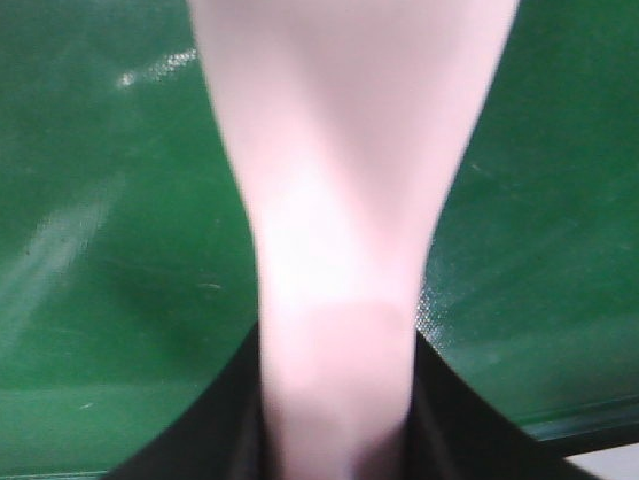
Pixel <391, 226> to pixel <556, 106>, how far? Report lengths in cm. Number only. 6.3
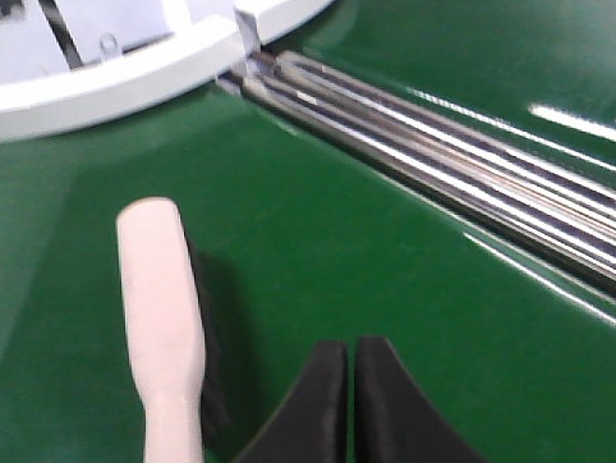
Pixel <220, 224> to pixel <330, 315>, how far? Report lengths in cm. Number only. 12.1
